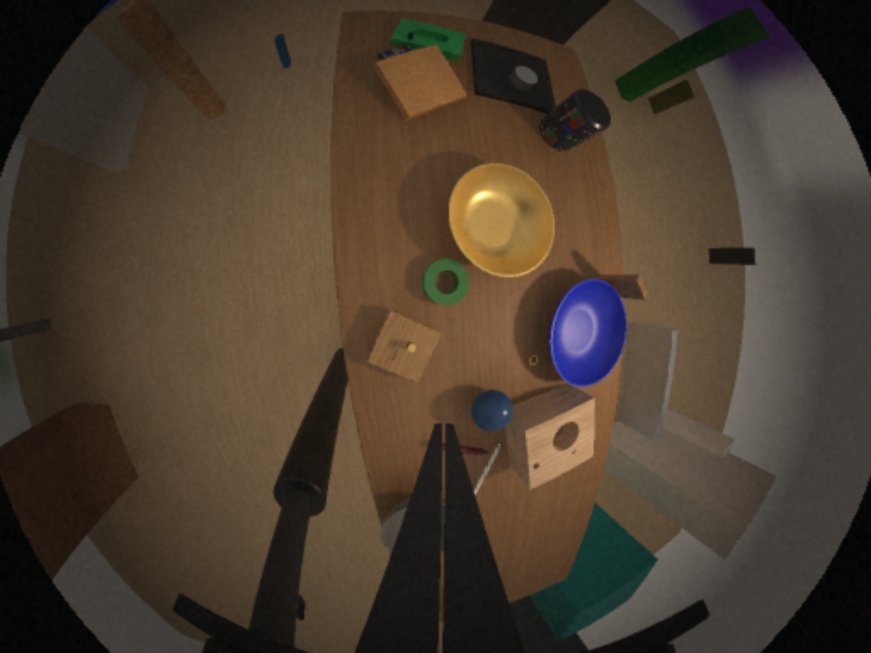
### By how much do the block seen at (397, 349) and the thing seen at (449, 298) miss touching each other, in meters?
0.03

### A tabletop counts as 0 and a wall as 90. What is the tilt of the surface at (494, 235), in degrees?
0

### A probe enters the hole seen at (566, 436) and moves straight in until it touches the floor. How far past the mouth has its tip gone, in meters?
0.04

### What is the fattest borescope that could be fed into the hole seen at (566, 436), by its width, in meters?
0.05

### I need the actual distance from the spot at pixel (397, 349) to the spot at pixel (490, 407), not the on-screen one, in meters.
0.15

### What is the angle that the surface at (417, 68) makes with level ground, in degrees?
15

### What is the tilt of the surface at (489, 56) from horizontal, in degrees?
0

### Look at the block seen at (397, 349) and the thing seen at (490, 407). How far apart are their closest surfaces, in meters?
0.09

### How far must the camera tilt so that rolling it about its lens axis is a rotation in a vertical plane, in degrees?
75

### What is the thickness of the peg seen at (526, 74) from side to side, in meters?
0.04

